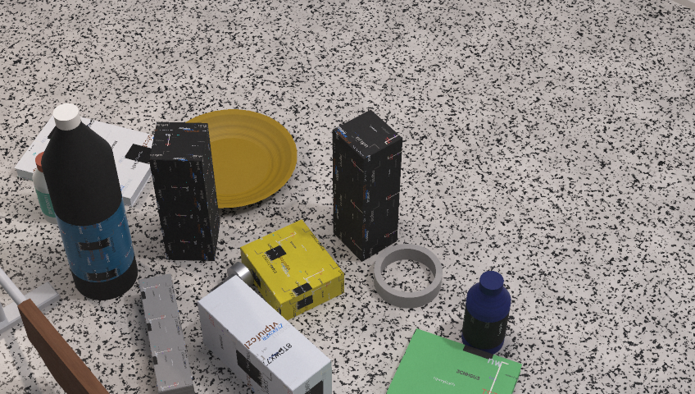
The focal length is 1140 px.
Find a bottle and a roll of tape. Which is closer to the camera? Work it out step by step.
Bottle: at (486, 313), depth ~ 143.4 cm
Roll of tape: at (410, 254), depth ~ 159.9 cm
Depths: 143.4 < 159.9
Closer: bottle
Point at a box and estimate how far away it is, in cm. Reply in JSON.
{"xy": [185, 190], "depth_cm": 149.6}
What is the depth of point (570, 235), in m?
1.64
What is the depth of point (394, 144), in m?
1.47
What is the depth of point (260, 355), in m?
1.39
